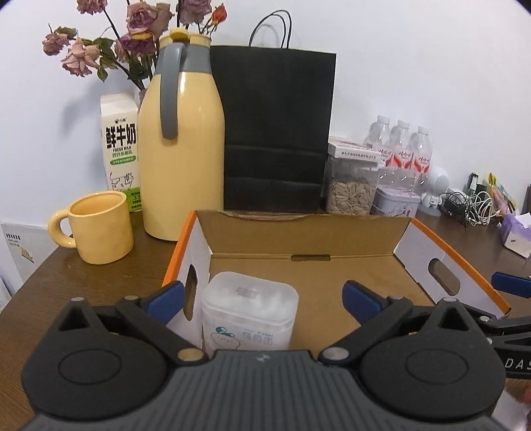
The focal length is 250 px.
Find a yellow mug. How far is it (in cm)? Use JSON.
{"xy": [96, 228], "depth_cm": 26.8}
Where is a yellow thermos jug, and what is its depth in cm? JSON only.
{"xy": [181, 139], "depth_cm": 29.8}
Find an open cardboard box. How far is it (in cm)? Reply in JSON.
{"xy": [300, 237], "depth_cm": 33.5}
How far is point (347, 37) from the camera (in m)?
0.441
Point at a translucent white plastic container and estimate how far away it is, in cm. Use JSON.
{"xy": [249, 310], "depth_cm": 15.1}
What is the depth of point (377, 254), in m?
0.362
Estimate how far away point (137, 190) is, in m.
0.427
